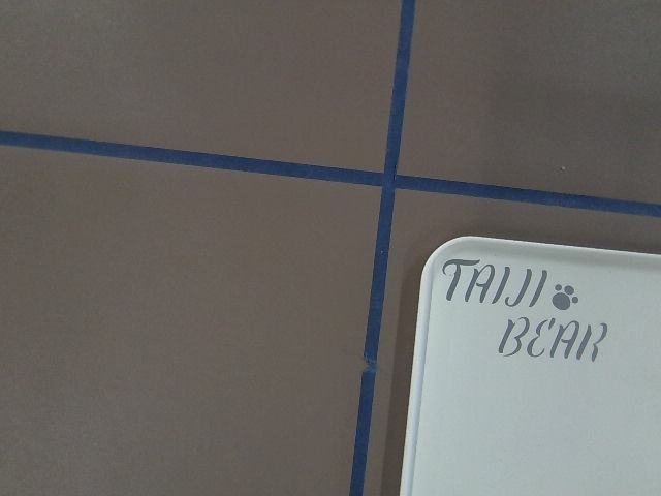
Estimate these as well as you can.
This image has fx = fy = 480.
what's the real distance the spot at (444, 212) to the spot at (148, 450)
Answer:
approximately 10.8 inches
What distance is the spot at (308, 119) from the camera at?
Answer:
approximately 13.6 inches
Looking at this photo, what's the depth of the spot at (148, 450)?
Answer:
approximately 13.6 inches
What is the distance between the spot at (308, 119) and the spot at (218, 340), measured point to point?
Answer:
approximately 6.8 inches
